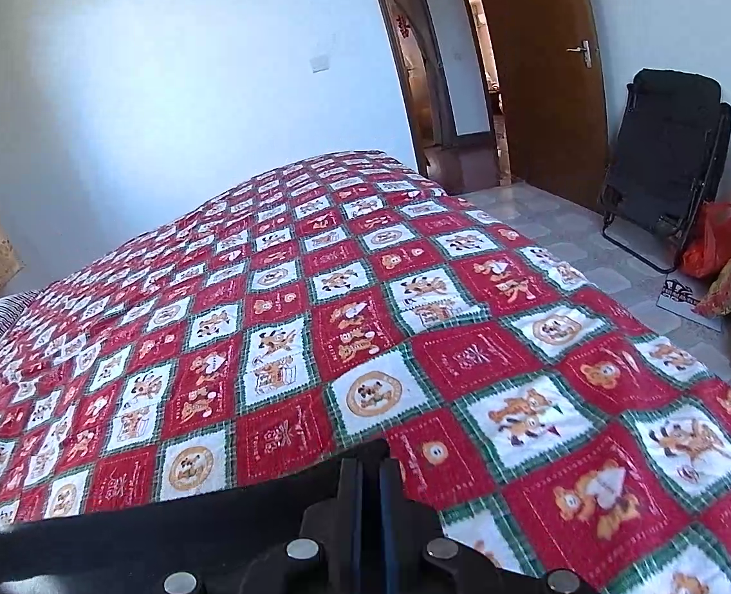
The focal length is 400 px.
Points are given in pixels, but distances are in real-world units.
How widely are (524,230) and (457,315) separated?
1.799 meters

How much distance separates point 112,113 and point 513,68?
8.094ft

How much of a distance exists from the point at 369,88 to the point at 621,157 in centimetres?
142.7

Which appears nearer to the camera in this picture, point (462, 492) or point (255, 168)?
point (462, 492)

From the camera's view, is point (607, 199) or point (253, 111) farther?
point (253, 111)

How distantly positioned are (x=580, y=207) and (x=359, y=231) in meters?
1.994

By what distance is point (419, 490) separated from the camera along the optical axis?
238mm

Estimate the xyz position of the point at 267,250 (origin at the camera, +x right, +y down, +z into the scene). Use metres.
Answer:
(-0.185, -0.093, 0.738)

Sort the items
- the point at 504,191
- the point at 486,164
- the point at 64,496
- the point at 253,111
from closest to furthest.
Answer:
the point at 64,496 < the point at 253,111 < the point at 504,191 < the point at 486,164

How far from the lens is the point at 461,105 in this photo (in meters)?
3.768

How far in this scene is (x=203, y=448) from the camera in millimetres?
347

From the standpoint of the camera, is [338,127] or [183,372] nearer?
[183,372]

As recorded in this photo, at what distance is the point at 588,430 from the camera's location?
9.13 inches

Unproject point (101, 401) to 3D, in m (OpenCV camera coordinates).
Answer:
(-0.378, 0.132, 0.459)

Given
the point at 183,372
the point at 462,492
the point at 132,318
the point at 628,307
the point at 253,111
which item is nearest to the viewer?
the point at 462,492

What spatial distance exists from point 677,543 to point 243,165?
7.831ft

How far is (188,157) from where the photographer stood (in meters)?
2.044

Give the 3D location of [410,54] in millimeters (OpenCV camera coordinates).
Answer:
(443, -2474, 3433)

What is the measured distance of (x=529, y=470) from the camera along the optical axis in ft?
0.727

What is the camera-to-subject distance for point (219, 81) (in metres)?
1.898

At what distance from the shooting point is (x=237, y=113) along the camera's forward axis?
6.604ft

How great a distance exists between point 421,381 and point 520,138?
2.688m

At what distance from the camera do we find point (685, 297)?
1.209 meters
